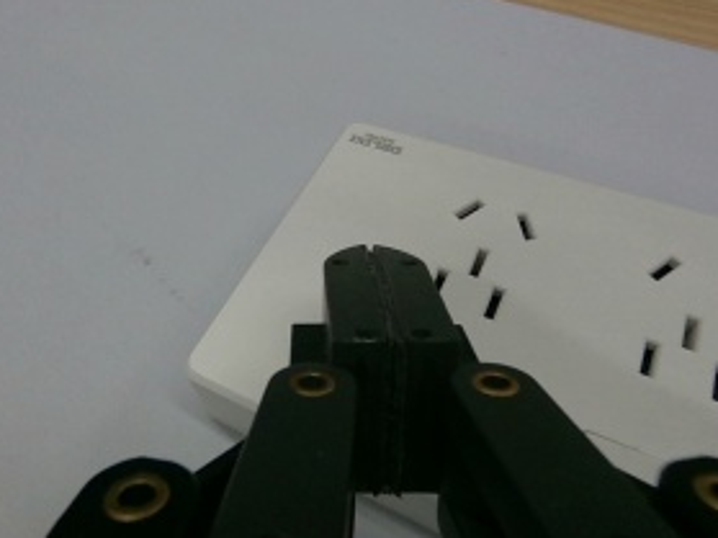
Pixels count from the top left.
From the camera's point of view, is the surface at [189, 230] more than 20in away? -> no
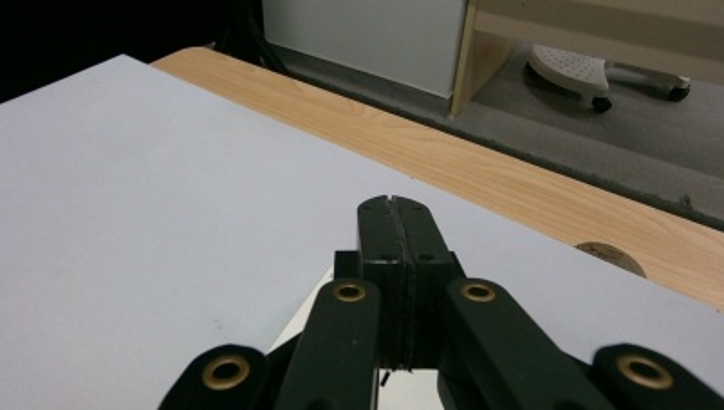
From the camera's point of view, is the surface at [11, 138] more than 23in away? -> no
